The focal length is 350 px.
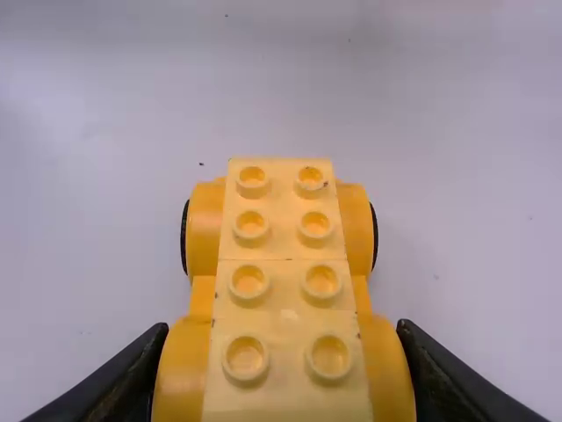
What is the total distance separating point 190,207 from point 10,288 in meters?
0.073

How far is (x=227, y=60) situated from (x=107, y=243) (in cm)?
14.5

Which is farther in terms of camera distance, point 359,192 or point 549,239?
point 549,239

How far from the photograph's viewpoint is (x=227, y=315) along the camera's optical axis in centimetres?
7.7

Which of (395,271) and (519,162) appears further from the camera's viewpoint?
(519,162)

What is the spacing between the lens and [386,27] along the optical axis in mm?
257

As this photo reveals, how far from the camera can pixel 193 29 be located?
0.246 metres

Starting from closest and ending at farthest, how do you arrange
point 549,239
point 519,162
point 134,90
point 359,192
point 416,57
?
point 359,192 → point 549,239 → point 519,162 → point 134,90 → point 416,57

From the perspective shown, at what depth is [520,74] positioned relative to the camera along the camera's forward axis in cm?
22.0

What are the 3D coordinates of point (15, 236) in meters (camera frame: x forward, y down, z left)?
(0.130, 0.008, 0.102)

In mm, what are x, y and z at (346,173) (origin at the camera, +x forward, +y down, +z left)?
(158, -19, -29)

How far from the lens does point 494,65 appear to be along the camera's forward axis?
0.743 ft

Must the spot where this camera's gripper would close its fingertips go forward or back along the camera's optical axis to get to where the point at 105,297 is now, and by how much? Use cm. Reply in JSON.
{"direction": "forward", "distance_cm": 2.1}

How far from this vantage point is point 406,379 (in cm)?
7.3

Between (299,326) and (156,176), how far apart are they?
0.106m

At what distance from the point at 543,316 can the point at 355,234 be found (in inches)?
2.94

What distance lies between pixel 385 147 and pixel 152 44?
0.564ft

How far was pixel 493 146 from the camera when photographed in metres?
0.174

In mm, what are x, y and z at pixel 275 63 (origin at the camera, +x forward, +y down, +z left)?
(219, -96, 4)

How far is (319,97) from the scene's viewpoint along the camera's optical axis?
0.644ft

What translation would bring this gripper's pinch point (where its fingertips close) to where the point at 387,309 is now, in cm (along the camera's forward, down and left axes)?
(2.2, -0.3, -3.5)

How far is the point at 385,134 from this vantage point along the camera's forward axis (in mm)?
176

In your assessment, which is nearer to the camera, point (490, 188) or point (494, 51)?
point (490, 188)

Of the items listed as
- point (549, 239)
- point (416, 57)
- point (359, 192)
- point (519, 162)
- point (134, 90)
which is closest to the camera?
point (359, 192)

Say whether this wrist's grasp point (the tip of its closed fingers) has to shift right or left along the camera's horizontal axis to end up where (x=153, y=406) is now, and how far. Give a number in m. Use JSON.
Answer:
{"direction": "left", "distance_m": 0.028}

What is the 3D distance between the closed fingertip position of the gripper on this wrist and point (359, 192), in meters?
0.051
